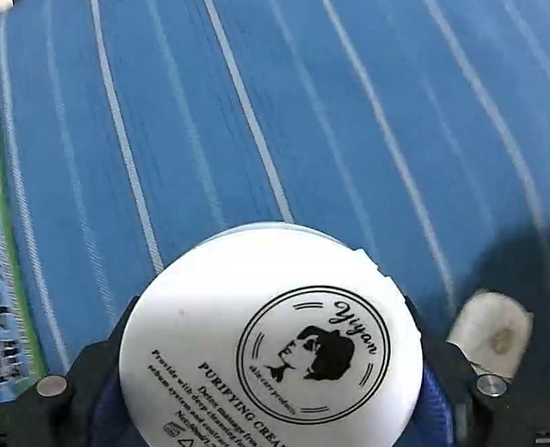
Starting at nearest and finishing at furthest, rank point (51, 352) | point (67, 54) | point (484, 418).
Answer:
1. point (484, 418)
2. point (51, 352)
3. point (67, 54)

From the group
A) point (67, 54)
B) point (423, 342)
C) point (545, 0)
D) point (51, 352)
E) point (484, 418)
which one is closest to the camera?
point (484, 418)

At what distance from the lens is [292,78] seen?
222 mm

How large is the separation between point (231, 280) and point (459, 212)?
17.5 centimetres

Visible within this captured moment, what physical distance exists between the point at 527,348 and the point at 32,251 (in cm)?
28.9

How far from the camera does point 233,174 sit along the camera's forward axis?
21.4 centimetres

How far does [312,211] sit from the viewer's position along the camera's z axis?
0.21m

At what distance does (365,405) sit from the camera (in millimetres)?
85

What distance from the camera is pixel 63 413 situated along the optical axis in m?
0.07

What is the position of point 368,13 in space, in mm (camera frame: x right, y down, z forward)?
(58, -128, 230)

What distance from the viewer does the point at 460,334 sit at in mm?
191

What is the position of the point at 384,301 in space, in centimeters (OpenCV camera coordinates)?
(2.3, 1.6, 8.4)

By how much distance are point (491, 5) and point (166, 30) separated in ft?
0.73

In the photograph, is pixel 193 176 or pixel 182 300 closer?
pixel 182 300

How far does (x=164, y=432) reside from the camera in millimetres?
85

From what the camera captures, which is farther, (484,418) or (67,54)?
(67,54)

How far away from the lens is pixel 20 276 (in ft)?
0.65

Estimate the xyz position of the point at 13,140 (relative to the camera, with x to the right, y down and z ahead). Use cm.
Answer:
(-15.4, -4.6, 20.9)

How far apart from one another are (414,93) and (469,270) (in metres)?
0.11

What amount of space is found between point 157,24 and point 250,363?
21.2cm

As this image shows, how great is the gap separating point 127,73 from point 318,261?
18.7cm

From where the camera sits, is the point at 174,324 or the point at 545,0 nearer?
the point at 174,324

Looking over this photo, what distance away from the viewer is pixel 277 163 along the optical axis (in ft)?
0.71
